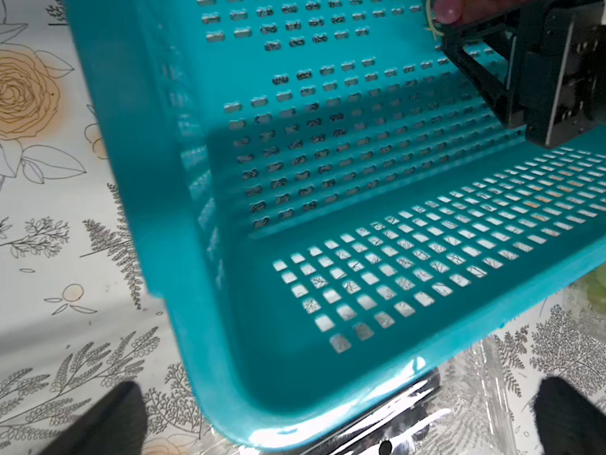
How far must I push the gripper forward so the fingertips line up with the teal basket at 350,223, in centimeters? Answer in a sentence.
It's 13.2 cm.
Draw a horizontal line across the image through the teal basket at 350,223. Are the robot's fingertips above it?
No.
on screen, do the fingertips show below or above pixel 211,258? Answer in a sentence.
In the shot, the fingertips are below pixel 211,258.
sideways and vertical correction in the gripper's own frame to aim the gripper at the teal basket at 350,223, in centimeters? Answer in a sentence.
The gripper should go 0.9 cm right and 4.4 cm down.
